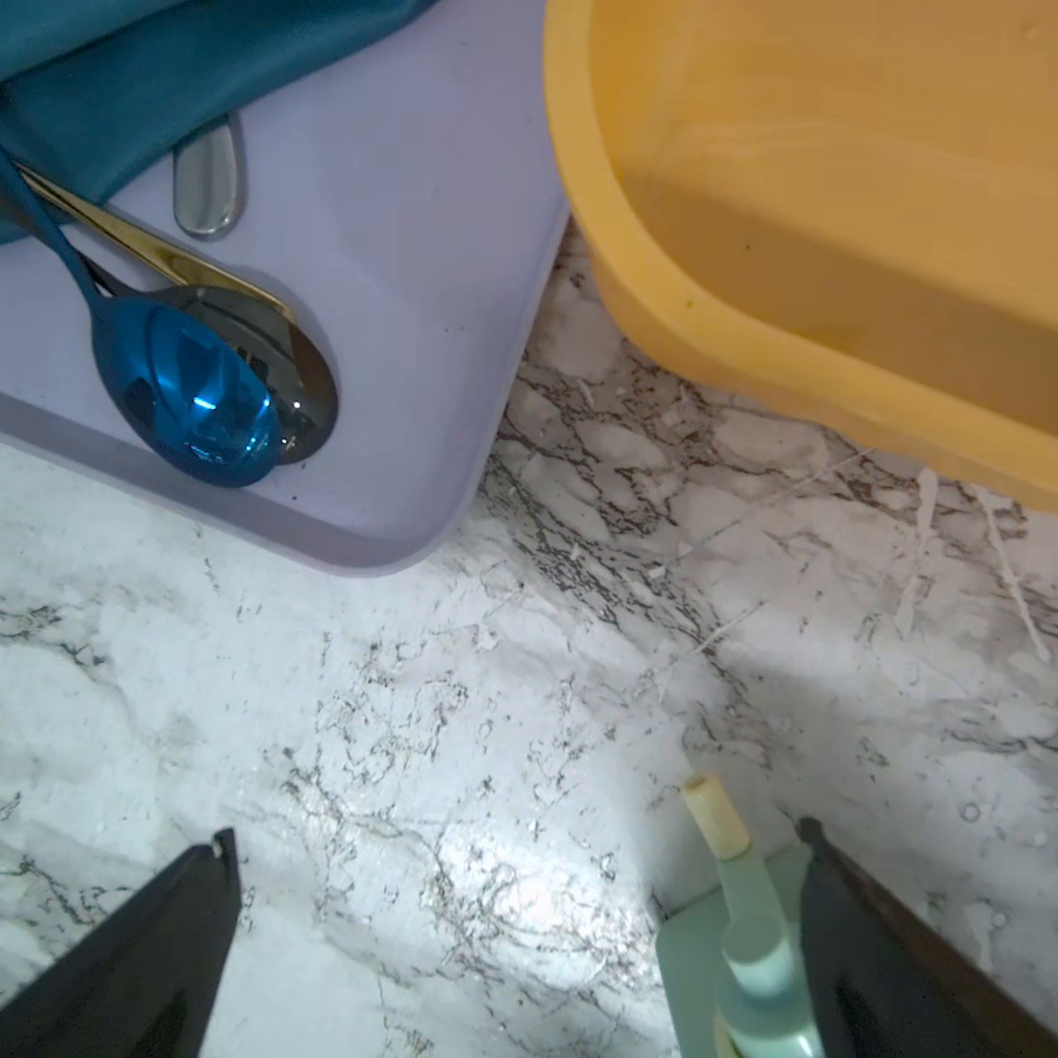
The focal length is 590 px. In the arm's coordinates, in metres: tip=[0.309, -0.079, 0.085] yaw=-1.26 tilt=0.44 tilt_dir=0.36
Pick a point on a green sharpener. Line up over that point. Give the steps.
Green sharpener: at (748, 954)
Going straight down, the gripper lands at: (508, 712)
Offset right in the picture ≈ 0.048 m
Offset up in the picture ≈ -0.028 m
Picture right, in the arm's axes = (cos(yaw), sin(yaw)) = (cos(-1.26), sin(-1.26)) = (0.306, -0.952)
Picture up, in the arm's axes = (-sin(yaw), cos(yaw)) = (0.952, 0.306)
Move = offset right × picture right + offset up × picture up = 0.048 × (0.306, -0.952) + (-0.028) × (0.952, 0.306) = (-0.012, -0.054) m
Goal = tip + move = (0.309, -0.079) + (-0.012, -0.054) = (0.297, -0.133) m
Length of the move = √((-0.012)² + (-0.054)²) = 0.055 m
Lined up before moving (within 0.02 m)? 0.055 ≥ 0.02, so no
